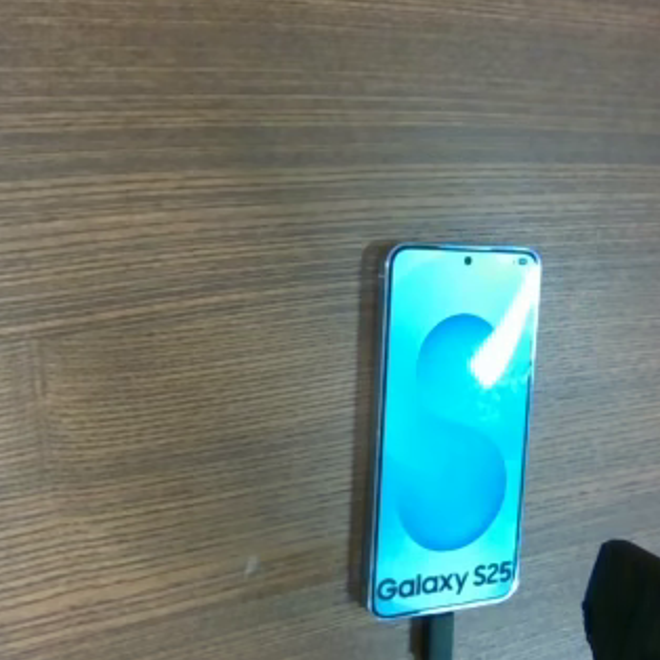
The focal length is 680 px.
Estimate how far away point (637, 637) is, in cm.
8.3
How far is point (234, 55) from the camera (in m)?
0.229
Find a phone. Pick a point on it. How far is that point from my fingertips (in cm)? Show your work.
Where the fingertips would meet: pixel (254, 578), depth ≈ 9.5 cm
Phone: pixel (459, 291), depth ≈ 25.9 cm
Forward = object depth − fingertip depth = 25.9 − 9.5 = 16.4 cm
Right of the fingertips ≈ 7.6 cm
Down from the fingertips ≈ -5.1 cm
Distance = √(forward² + right² + down²) = √(16.4² + 7.6² + (-5.1)²) = 18.8 cm
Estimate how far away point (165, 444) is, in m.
0.234
